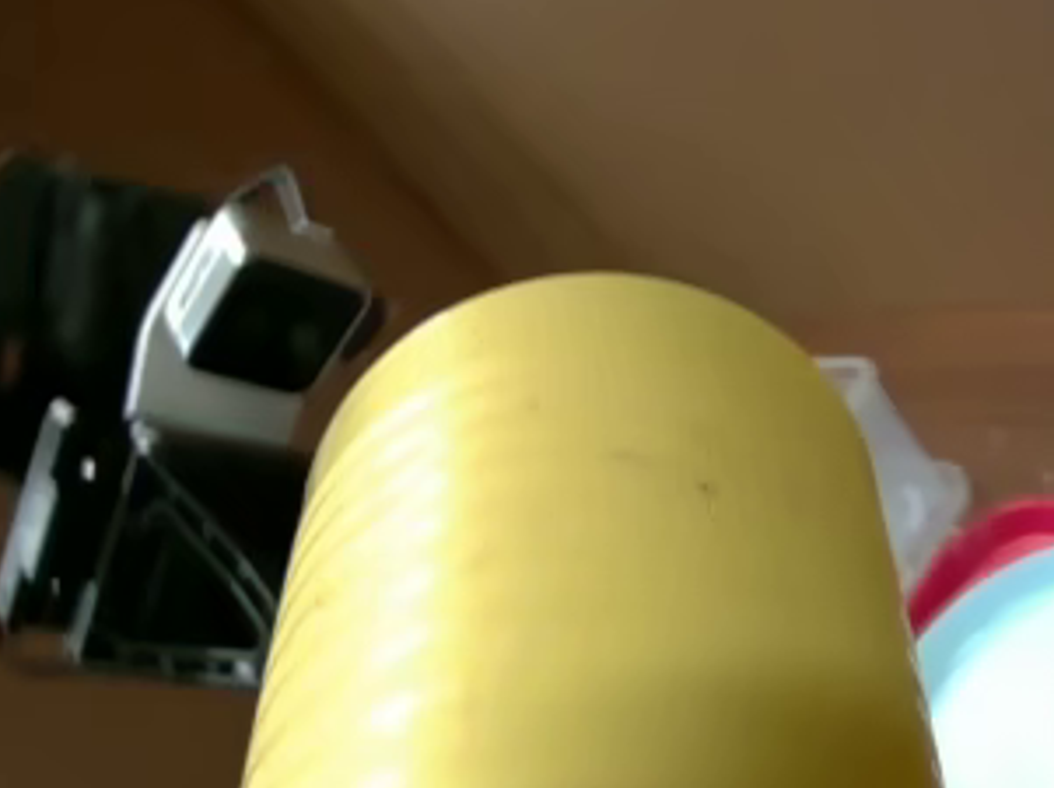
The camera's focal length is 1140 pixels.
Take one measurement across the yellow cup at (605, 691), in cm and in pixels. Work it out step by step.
True size ≈ 5.6 cm
Edge pixels: (267, 691), (919, 691)
Apparent size = 919 - 267 = 652 px
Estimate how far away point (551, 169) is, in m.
1.06
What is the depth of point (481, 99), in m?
1.03
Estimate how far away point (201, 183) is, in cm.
96.1
